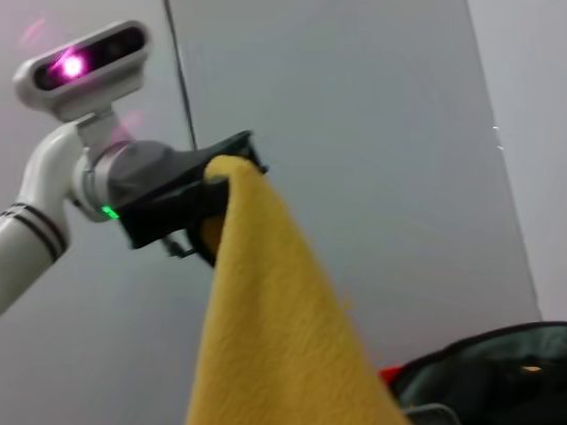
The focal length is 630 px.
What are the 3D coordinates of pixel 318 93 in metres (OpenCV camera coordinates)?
(0.045, -0.156, 0.825)

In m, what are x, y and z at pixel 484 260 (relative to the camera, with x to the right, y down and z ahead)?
(0.259, 0.062, 0.814)

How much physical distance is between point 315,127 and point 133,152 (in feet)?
1.28

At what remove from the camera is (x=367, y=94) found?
83.5 cm

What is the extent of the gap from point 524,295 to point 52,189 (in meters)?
0.60

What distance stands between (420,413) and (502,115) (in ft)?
1.67

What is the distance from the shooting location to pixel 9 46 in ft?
2.60

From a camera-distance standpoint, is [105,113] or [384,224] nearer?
[105,113]

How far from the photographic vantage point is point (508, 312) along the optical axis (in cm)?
80.7

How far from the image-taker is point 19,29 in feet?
2.62

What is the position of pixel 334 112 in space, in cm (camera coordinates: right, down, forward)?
(6.7, -13.0, 82.3)

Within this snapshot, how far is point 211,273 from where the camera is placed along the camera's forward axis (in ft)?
2.50

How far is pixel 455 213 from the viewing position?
32.27 inches

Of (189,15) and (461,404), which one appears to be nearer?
(461,404)

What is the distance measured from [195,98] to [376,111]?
9.27 inches

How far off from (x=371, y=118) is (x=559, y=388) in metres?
0.45

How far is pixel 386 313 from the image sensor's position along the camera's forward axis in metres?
0.78

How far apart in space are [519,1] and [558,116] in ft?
0.50

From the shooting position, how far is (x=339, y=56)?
83.9 cm

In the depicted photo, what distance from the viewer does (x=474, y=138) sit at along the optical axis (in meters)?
0.84

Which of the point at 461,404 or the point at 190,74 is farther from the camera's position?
the point at 190,74
